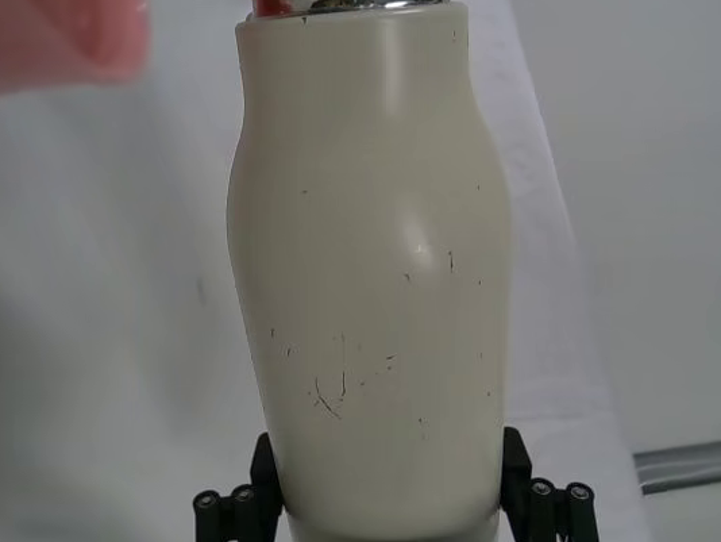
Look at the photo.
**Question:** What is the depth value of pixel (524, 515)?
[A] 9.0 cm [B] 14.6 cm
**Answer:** B

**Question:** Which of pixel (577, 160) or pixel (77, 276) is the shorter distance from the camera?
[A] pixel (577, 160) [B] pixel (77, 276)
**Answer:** B

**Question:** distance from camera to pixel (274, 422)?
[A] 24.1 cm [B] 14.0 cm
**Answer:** B

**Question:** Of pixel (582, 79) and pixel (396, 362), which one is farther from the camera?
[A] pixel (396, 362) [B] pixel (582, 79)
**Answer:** B

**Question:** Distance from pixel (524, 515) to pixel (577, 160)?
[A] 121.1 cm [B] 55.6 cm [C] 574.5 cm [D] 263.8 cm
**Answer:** B

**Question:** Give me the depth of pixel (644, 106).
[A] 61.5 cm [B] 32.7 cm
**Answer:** A

